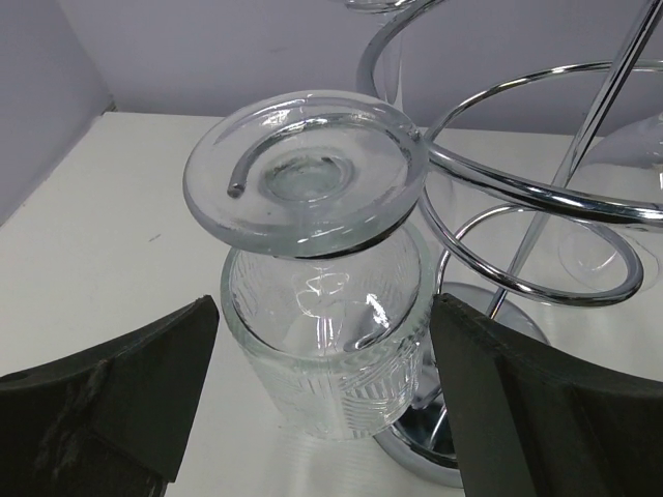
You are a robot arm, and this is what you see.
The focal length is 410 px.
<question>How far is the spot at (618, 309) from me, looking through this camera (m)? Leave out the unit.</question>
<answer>0.321</answer>
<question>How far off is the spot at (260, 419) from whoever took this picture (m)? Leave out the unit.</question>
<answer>0.287</answer>
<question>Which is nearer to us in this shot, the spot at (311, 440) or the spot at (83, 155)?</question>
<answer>spot at (311, 440)</answer>
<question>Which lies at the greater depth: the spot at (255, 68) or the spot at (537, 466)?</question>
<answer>spot at (255, 68)</answer>
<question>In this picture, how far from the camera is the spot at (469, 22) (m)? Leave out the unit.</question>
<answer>0.418</answer>
